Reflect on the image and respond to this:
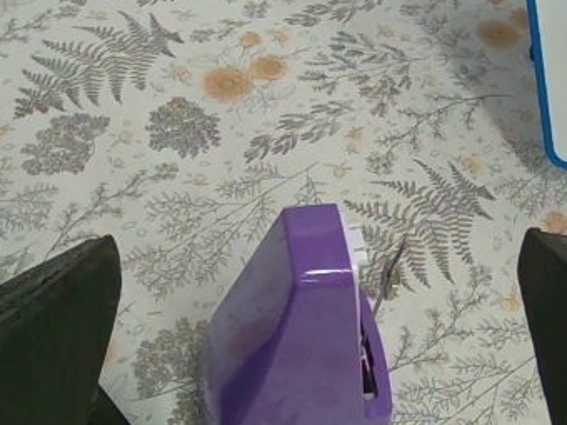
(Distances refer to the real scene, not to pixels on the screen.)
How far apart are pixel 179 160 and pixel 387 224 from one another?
16.7cm

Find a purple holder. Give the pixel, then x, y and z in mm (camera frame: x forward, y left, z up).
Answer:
(299, 344), at (322, -8, -58)

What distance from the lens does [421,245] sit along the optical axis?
1.726 feet

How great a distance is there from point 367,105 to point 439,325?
200 millimetres

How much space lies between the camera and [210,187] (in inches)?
21.50

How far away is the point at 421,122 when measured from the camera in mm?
591

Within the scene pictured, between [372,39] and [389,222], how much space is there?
0.196 metres

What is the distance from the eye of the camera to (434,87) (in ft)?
2.014

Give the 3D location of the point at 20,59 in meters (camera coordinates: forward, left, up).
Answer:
(0.606, 0.219, 0.129)

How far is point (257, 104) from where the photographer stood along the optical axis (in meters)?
0.592

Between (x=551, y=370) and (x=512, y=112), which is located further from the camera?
(x=512, y=112)

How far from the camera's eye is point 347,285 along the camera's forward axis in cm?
29.7

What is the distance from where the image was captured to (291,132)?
0.578 meters

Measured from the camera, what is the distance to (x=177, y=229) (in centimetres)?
52.4

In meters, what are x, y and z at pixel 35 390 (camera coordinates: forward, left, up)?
(0.103, 0.034, -0.024)

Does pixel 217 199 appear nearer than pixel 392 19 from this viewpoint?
Yes

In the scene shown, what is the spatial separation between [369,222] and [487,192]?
0.332ft
